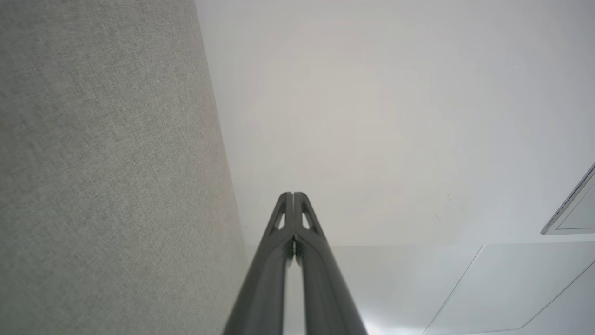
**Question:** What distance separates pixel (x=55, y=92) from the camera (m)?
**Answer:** About 0.123 m

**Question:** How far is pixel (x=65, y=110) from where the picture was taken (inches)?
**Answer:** About 5.1 in

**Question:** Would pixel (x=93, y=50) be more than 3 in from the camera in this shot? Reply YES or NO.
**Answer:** YES

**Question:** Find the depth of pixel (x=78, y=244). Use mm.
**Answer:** About 134 mm

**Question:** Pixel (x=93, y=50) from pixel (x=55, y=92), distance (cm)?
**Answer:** About 4.4 cm

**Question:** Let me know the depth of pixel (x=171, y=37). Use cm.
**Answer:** About 24.7 cm

